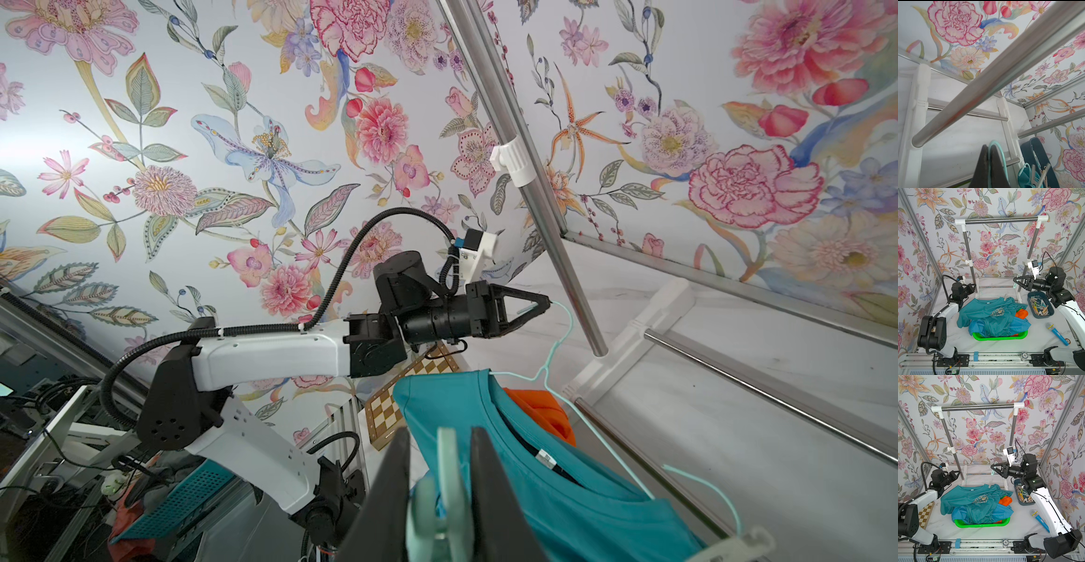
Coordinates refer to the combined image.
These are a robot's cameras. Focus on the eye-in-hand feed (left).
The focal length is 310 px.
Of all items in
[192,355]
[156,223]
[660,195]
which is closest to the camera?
[192,355]

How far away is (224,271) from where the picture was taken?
0.694 meters

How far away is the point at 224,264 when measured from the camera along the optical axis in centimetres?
68.9

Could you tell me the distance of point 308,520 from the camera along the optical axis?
486mm

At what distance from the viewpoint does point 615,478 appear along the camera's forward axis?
0.336m

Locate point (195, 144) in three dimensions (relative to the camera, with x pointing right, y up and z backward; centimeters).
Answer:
(-47.4, 22.5, -61.2)

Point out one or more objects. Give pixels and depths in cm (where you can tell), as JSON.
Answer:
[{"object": "mint clothespin", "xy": [446, 466], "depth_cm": 7.8}, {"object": "thin mint wire hanger", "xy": [549, 358]}]

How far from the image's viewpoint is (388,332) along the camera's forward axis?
1.298 ft

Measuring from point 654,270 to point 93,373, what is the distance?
1.152m

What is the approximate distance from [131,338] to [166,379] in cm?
50.4

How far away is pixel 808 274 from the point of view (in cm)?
45.0

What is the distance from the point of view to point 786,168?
40.2 centimetres

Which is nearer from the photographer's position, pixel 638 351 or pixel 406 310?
pixel 406 310

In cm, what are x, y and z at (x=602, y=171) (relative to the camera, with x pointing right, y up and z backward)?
(35.0, 19.8, -67.2)

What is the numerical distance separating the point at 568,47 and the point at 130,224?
2.919 ft

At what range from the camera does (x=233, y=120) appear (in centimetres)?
62.2

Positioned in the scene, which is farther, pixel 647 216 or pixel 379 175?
pixel 379 175

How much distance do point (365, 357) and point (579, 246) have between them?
2.123 feet
